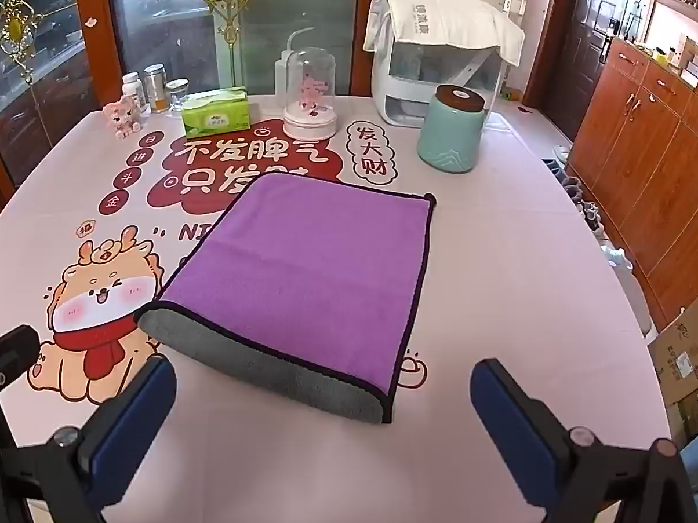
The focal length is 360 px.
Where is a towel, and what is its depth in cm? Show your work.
Pixel: (297, 296)
Endpoints: (184, 260), (415, 312)
Size in the image = sqrt((415 - 184)^2 + (312 - 260)^2) = 237 px
Actual size ≈ 29.5 cm
Distance from the camera = focal length * actual size / size in the image = 360 * 29.5 / 237 = 44.8 cm
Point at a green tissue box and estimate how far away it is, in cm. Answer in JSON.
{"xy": [220, 110], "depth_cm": 62.1}
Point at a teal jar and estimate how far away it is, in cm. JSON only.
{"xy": [449, 142], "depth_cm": 55.5}
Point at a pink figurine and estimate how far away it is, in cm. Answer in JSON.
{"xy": [117, 113], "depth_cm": 62.2}
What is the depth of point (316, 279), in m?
0.428
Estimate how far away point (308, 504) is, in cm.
26.3
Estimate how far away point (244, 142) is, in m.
0.638
